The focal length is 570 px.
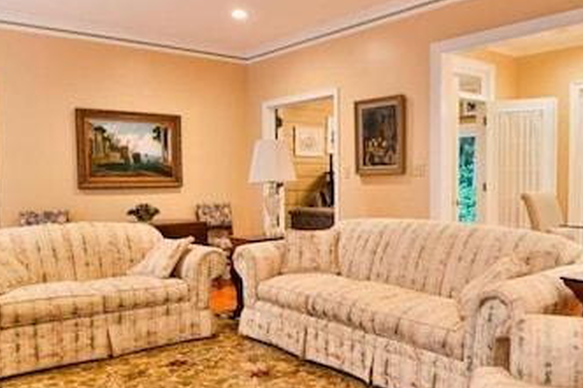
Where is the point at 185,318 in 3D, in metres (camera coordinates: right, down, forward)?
(-0.74, 0.89, 4.11)

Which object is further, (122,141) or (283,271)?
(122,141)

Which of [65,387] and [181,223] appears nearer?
[65,387]

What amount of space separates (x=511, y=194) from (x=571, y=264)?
3.38m

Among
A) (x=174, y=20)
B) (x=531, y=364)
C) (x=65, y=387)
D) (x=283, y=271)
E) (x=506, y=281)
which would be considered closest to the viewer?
(x=531, y=364)

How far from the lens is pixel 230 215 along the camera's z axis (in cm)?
669

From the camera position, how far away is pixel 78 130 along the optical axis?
5.74 meters

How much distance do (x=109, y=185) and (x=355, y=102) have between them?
2.59 m

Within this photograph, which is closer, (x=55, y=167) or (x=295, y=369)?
(x=295, y=369)

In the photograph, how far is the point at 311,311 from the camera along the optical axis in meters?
3.55

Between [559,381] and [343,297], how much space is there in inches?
66.2

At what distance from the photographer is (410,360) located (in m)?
2.91

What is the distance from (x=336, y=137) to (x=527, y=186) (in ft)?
7.24

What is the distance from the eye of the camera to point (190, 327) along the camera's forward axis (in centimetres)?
412

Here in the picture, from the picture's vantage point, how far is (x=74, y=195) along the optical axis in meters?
5.76

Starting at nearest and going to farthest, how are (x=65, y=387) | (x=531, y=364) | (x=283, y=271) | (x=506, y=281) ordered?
1. (x=531, y=364)
2. (x=506, y=281)
3. (x=65, y=387)
4. (x=283, y=271)

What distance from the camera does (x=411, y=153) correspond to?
4789 millimetres

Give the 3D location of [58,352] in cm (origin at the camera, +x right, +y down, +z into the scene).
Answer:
(-142, 98, 365)

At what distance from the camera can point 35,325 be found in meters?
3.61

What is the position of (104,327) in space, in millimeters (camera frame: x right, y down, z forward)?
(-1196, 869, 3805)

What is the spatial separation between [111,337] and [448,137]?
9.56 ft

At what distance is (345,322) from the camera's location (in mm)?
3305

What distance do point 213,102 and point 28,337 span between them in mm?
3610
